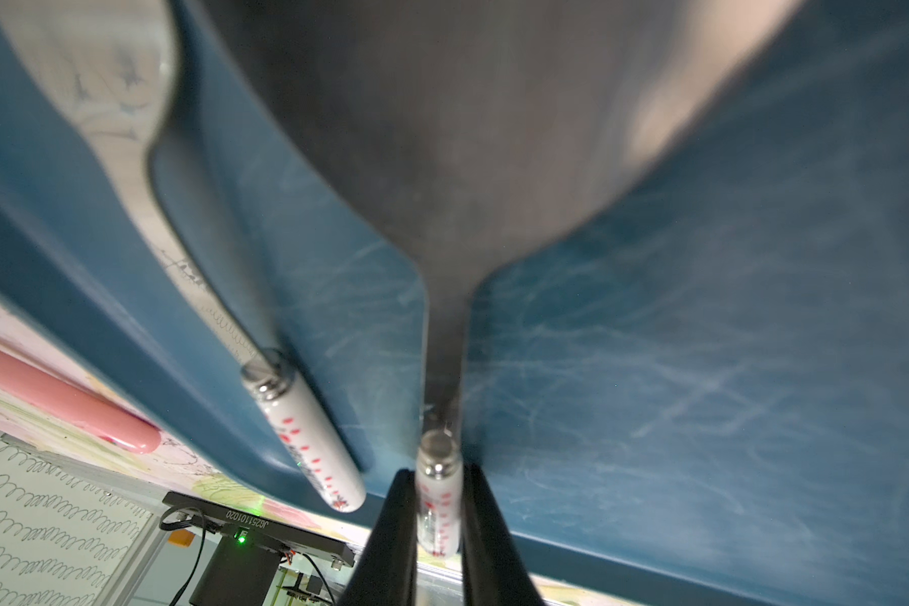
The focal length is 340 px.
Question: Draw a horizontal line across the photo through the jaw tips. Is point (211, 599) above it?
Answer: No.

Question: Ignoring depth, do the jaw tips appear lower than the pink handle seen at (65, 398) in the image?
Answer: Yes.

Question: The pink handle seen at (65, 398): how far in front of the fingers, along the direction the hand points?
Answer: Approximately 5.0 centimeters.

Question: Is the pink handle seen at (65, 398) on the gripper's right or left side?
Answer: The pink handle seen at (65, 398)? left.

